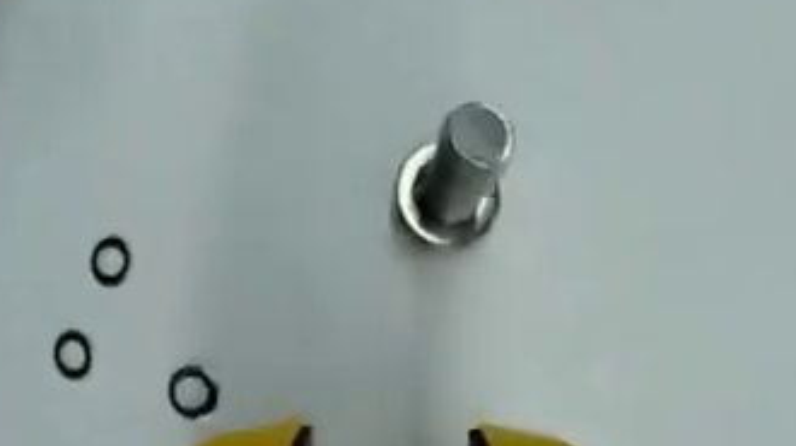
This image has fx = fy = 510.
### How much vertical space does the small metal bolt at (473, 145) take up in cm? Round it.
About 7 cm.

